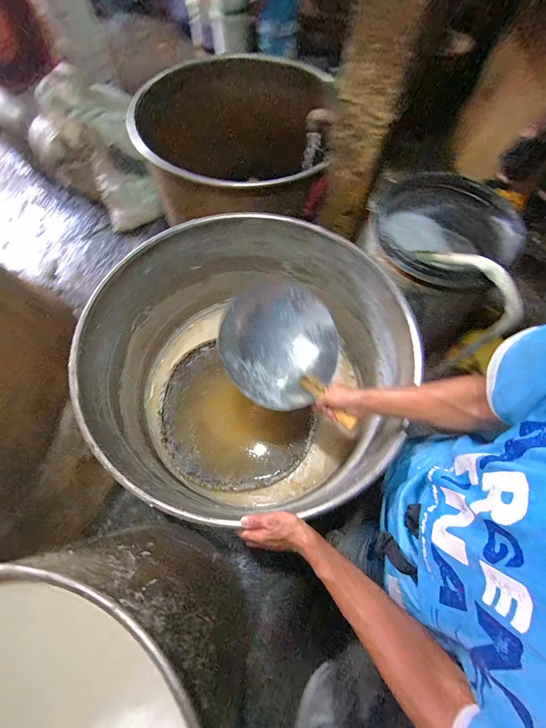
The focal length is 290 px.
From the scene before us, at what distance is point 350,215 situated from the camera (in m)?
1.02

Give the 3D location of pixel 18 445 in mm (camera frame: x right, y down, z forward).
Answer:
(-894, 287, 1022)

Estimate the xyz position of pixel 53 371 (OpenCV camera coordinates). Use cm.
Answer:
(-84.9, 3.0, 112.9)

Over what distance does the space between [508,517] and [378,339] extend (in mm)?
648

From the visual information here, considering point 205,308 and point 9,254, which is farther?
point 9,254

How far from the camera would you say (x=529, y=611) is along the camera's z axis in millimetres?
210

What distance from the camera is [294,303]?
723 mm

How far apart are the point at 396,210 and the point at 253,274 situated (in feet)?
1.92

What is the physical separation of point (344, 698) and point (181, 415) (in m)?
1.18

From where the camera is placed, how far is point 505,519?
24.6cm

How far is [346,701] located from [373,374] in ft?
3.88

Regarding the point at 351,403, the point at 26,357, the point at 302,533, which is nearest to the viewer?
the point at 302,533

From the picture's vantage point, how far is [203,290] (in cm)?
103.6

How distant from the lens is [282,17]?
1.86 metres

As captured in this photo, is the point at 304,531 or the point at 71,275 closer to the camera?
the point at 304,531

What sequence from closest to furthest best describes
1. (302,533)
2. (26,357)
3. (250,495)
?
(302,533), (250,495), (26,357)

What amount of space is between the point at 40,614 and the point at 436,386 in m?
1.25

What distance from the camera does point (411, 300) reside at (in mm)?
879

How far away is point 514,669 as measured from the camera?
210 millimetres

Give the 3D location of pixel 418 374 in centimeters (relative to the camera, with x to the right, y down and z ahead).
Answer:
(33.6, 2.4, 67.2)

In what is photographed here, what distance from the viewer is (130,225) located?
1.71 meters

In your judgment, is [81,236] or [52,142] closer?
[52,142]

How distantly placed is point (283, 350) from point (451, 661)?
56.9cm
